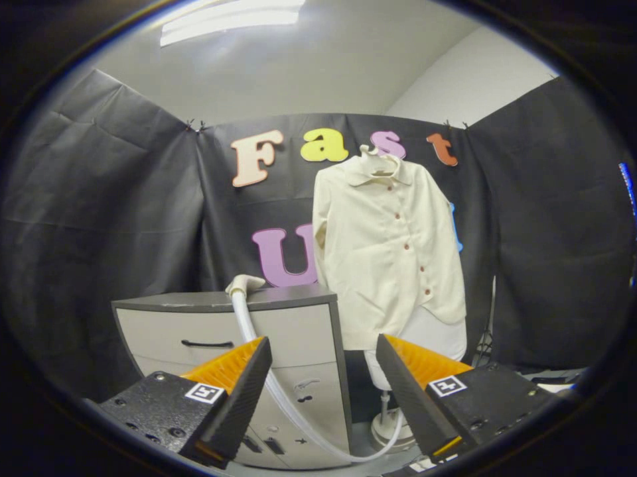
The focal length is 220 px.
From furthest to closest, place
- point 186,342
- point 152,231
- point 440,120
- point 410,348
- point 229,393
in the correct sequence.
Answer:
point 440,120 > point 152,231 > point 186,342 > point 410,348 > point 229,393

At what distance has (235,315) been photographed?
35.1cm

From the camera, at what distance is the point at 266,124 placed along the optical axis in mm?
979

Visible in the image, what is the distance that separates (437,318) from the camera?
48.5cm

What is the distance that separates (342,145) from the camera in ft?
3.237

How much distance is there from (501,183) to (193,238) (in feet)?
5.151

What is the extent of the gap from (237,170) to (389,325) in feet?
3.065

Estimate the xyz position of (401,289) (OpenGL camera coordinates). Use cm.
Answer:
(20.4, -14.3, -49.1)

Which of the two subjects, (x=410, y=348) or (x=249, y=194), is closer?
(x=410, y=348)

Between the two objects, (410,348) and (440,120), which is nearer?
(410,348)

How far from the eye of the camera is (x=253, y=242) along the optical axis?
0.881 meters

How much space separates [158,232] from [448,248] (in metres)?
1.023

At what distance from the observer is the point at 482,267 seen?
87.3cm

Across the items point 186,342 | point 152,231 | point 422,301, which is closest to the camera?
point 186,342

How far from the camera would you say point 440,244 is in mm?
551

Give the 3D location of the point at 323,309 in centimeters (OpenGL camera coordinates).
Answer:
(0.8, -14.6, -37.1)

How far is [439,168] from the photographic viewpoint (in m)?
1.006

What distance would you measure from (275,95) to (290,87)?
184mm

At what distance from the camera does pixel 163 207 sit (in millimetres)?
736

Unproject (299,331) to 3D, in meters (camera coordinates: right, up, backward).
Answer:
(-0.036, -0.194, -0.361)

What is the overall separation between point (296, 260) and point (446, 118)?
1.717 meters

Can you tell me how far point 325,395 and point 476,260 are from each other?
96.9cm
